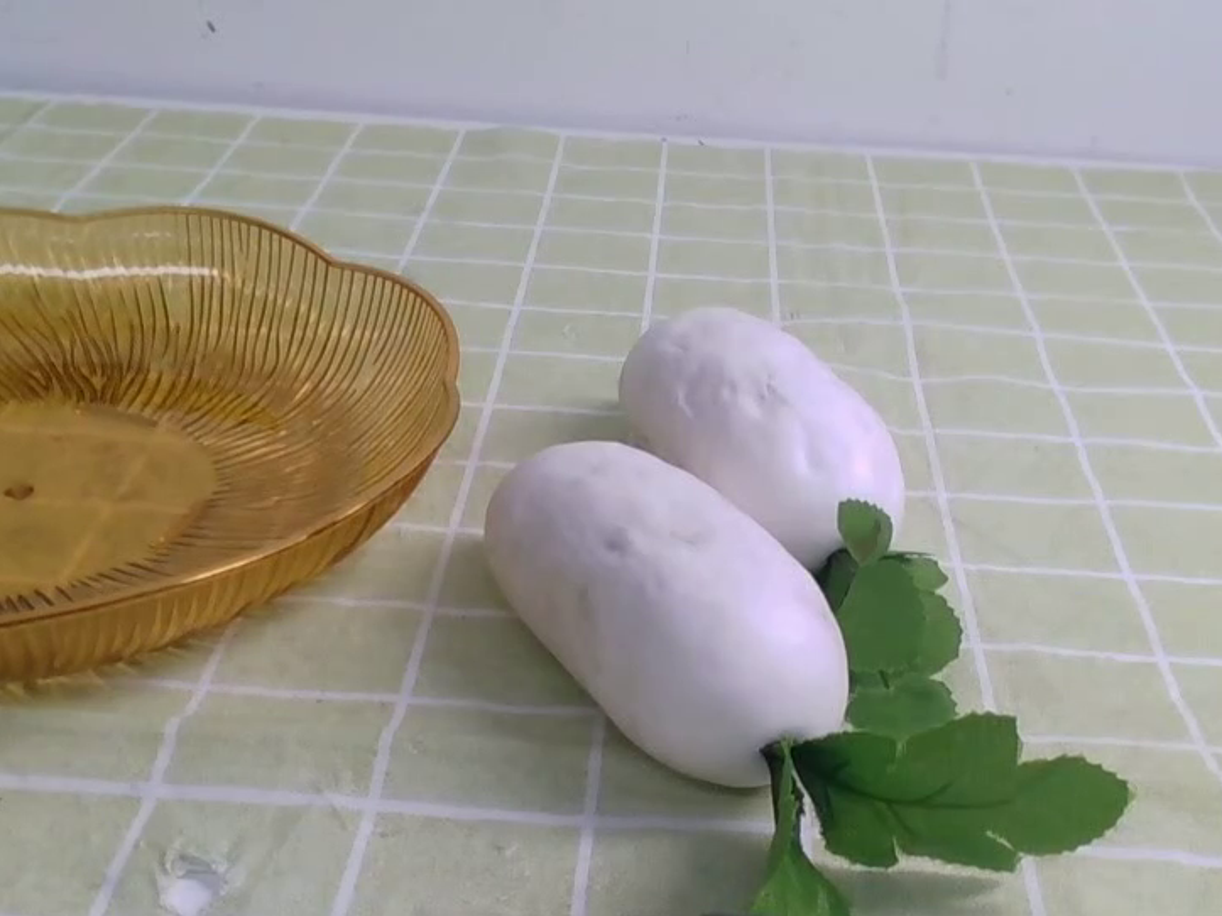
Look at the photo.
How much is the width of the radish located at (663, 597)? Roughly is fine.

55 mm

Need depth of the radish located at (663, 597) from the camera. Roughly is fine.

331 mm

